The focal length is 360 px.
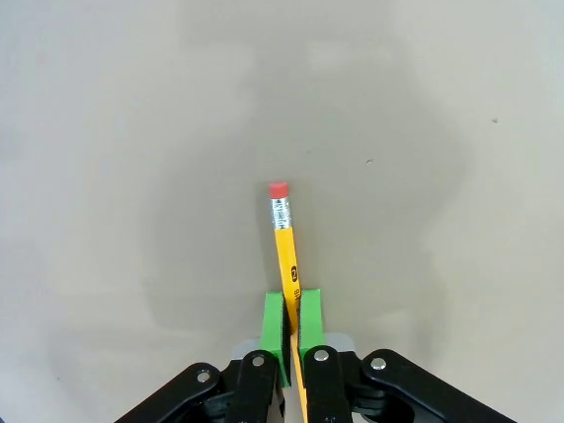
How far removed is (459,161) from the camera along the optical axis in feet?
0.444

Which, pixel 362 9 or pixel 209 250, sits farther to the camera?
pixel 209 250

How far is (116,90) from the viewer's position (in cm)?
13.1

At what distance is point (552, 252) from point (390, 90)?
121mm

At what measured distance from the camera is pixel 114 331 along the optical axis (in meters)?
0.173

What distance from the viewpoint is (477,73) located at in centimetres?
12.2

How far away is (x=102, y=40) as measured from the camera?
0.406ft

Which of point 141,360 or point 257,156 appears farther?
point 141,360

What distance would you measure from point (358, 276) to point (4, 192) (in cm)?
18.5

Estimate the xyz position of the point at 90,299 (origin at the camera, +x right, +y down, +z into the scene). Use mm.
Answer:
(-101, 46, 167)

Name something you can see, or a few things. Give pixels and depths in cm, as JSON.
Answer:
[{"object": "red eraser", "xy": [279, 189], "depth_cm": 13.9}]

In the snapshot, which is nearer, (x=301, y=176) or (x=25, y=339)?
(x=301, y=176)

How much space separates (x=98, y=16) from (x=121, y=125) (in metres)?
0.050

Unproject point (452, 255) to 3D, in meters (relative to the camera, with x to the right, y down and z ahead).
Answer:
(0.078, 0.020, 0.150)

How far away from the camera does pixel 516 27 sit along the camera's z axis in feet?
0.372

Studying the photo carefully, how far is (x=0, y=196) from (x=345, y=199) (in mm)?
176

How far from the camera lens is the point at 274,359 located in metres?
0.106

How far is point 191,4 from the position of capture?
0.119 meters
